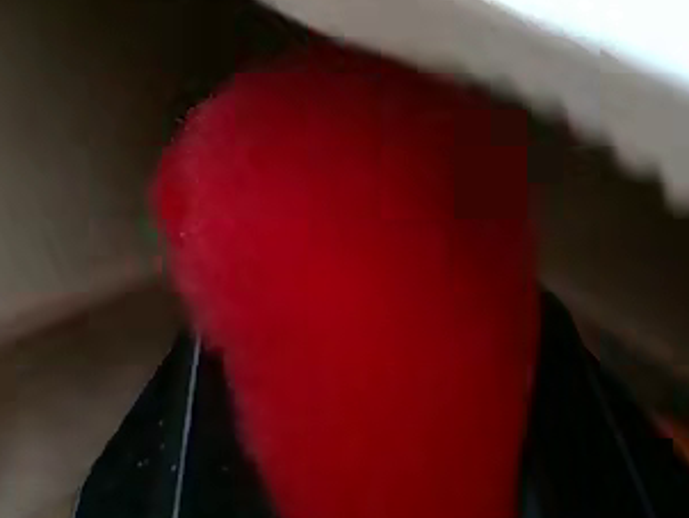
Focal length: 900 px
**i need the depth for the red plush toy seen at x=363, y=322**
That's 5.9cm.

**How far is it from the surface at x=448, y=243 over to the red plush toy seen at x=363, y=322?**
Best guess: 0.8cm.

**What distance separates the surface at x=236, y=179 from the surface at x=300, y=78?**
Best guess: 0.9cm.

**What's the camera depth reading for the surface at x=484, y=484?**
Depth: 6.2cm.

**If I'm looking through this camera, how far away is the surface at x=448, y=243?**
Around 6.2cm.

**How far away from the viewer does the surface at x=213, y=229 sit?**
Close to 6.1cm.

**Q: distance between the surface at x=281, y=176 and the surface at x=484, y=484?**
It comes to 2.5cm.

